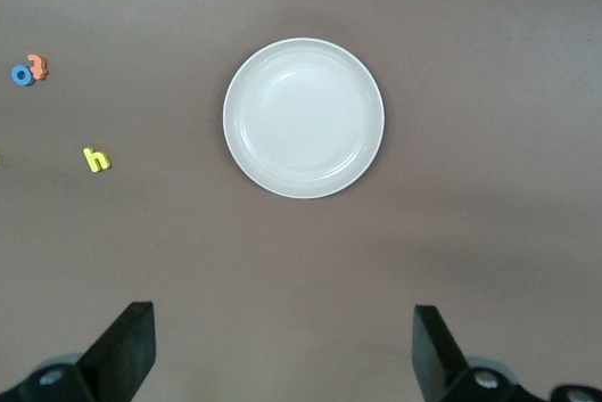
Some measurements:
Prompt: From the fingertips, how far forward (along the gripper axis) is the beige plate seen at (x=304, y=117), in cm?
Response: 40.7 cm

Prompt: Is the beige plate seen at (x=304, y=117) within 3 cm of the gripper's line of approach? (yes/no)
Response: No

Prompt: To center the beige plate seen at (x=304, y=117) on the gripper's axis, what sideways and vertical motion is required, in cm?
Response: Left by 0.1 cm and up by 5.9 cm

